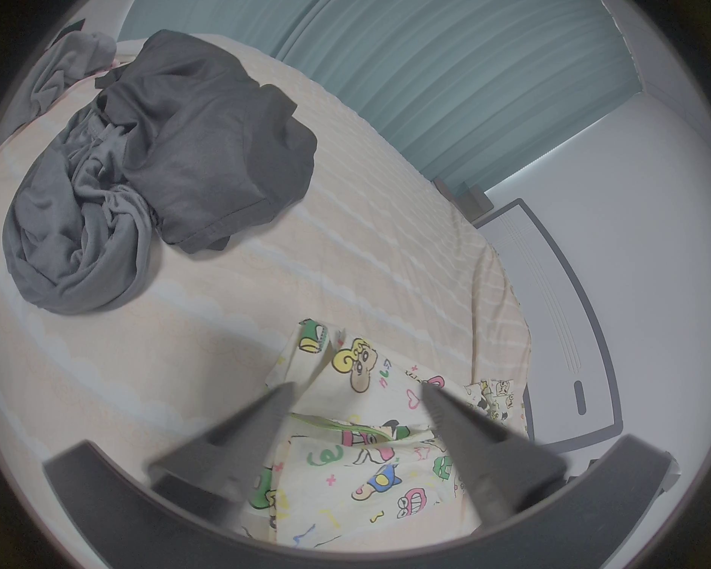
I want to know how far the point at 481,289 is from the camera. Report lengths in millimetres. 597
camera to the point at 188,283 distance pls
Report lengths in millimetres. 118
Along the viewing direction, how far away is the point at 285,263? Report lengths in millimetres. 183
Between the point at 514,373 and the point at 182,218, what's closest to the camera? point at 182,218
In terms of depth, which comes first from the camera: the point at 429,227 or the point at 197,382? point at 197,382
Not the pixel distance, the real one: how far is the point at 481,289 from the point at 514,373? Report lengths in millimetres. 321
